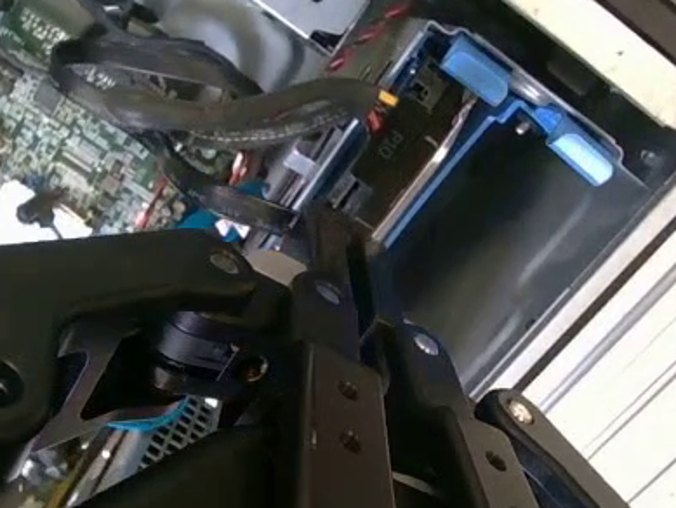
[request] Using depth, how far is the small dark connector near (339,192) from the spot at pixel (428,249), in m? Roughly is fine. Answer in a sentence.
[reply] The vector from the small dark connector near (339,192) to the spot at pixel (428,249) has a length of 0.12 metres.
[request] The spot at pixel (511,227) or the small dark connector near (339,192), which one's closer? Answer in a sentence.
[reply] For the small dark connector near (339,192) versus the spot at pixel (511,227), closer to the camera is the small dark connector near (339,192).
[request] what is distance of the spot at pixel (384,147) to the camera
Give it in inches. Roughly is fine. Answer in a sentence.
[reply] From the viewpoint of this photo, the spot at pixel (384,147) is 7 inches away.
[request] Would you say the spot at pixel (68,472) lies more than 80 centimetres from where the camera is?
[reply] no
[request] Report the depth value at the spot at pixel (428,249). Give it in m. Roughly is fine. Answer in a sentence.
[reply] Looking through the camera, the spot at pixel (428,249) is about 0.29 metres away.
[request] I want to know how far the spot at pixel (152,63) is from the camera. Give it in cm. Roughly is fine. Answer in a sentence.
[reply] The z-distance from the camera to the spot at pixel (152,63) is 29 centimetres.
